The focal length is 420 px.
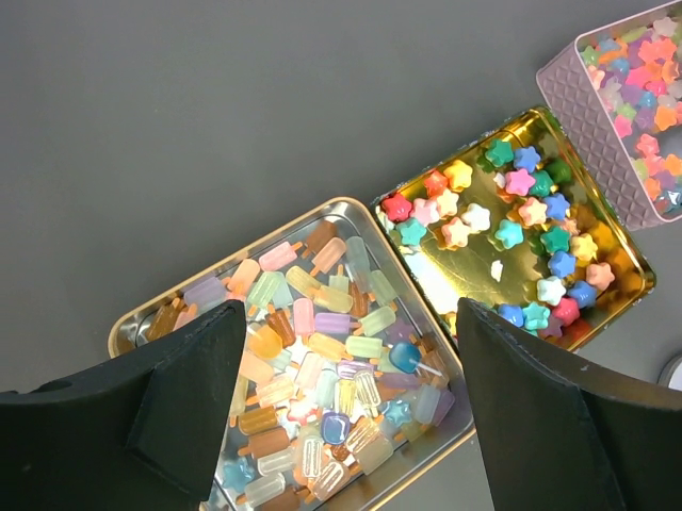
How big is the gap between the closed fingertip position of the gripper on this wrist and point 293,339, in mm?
171

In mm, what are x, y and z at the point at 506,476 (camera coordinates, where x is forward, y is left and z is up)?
(99, -39, -53)

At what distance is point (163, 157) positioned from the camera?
31.3 cm

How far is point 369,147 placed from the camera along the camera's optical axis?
13.55 inches

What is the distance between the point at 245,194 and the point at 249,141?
4.3 centimetres

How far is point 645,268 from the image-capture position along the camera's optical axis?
1.060 feet

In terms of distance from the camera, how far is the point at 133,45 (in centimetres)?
32.0

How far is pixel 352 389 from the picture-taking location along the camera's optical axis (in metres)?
0.312

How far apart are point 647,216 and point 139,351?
1.232 ft

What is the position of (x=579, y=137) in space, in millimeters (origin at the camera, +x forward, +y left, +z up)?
(358, -202, 103)

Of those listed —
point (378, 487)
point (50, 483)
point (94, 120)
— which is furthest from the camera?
point (94, 120)

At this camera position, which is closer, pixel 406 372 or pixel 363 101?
pixel 406 372

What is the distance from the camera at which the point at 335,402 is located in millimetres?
308

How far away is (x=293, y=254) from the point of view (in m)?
0.319

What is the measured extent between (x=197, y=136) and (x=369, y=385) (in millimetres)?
232

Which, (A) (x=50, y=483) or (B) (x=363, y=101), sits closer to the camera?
(A) (x=50, y=483)

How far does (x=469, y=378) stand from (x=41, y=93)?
13.89 inches

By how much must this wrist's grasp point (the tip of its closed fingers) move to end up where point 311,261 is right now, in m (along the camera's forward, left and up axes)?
(0.172, 0.028, 0.015)

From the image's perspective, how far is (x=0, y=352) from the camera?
0.908ft

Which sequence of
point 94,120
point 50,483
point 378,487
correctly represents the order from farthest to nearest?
point 94,120
point 378,487
point 50,483

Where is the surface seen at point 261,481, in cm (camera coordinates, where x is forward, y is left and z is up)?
(29.2, 6.0, -16.0)

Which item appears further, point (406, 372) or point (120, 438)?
point (406, 372)

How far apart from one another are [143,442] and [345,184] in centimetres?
27.8

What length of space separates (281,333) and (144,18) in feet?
0.884

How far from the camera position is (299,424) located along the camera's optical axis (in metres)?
0.302

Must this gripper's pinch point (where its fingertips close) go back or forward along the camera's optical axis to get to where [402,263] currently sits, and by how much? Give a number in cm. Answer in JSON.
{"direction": "forward", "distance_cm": 13.6}

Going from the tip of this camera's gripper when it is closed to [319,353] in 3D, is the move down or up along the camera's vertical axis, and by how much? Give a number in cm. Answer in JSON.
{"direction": "down", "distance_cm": 5.4}
